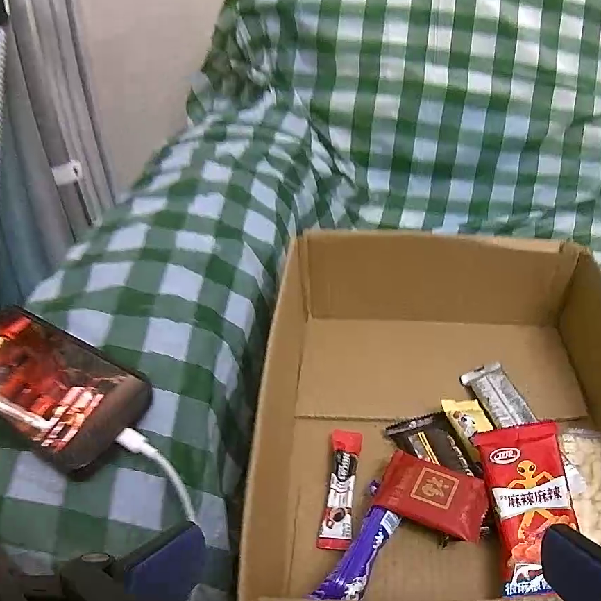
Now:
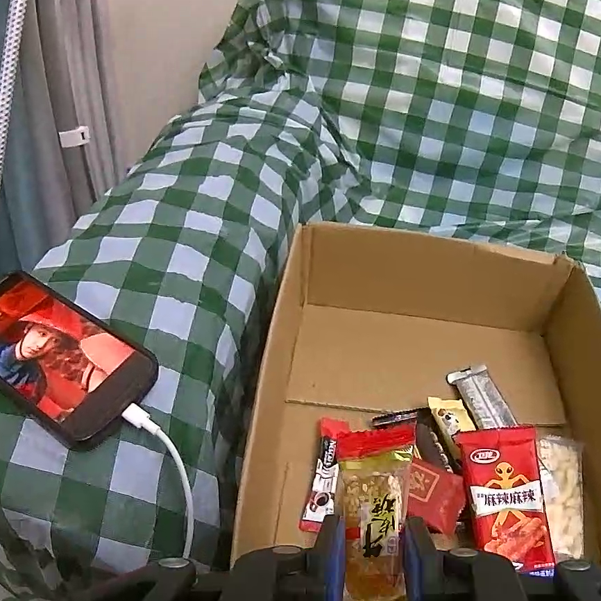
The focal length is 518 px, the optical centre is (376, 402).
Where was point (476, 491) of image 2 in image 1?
[498, 493]
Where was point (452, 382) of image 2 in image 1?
[466, 383]
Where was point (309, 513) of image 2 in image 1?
[326, 530]
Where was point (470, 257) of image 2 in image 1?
[474, 253]
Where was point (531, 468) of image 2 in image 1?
[555, 464]
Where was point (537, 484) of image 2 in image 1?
[562, 480]
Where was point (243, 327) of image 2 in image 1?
[243, 345]
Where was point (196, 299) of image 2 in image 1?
[191, 319]
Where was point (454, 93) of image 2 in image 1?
[442, 92]
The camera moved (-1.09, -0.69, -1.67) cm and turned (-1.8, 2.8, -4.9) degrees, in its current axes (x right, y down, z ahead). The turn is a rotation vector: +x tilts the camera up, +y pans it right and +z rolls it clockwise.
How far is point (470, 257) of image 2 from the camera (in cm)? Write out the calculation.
Same point in image 1: (474, 253)
Lens distortion: too large to triangulate
Estimated depth ≈ 47.8 cm
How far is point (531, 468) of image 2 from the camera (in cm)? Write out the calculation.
Same point in image 1: (555, 464)
Lens distortion: too large to triangulate
Estimated depth ≈ 38.3 cm
